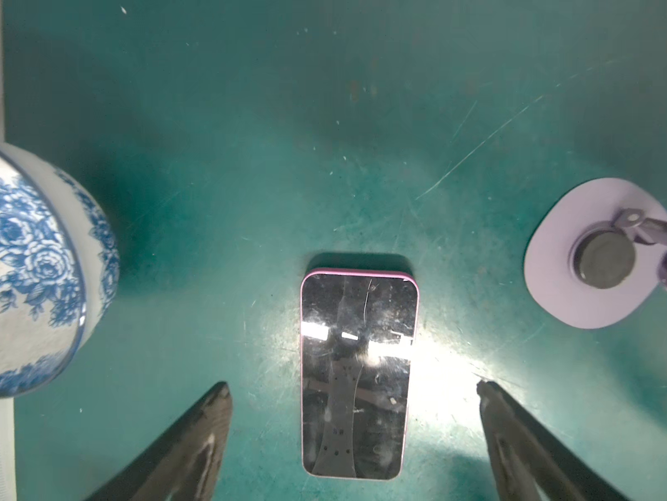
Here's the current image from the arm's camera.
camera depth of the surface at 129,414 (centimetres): 21.7
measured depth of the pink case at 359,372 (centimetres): 18.3
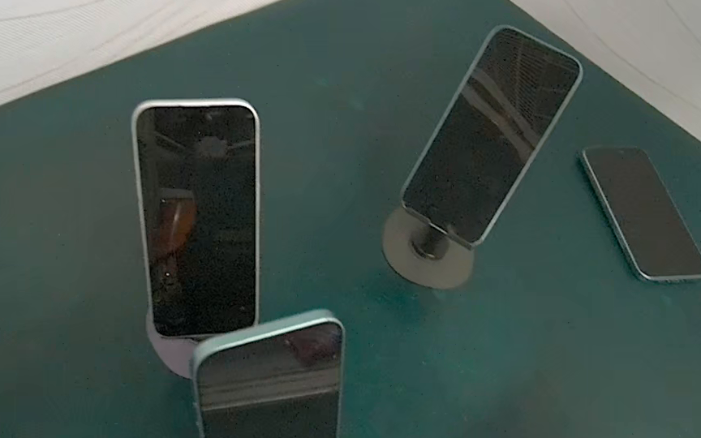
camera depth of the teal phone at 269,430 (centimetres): 25.1
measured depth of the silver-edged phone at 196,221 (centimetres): 31.8
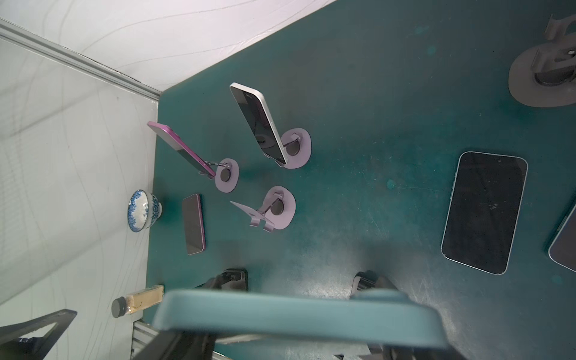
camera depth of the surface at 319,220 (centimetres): 39.6
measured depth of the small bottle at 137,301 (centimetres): 53.4
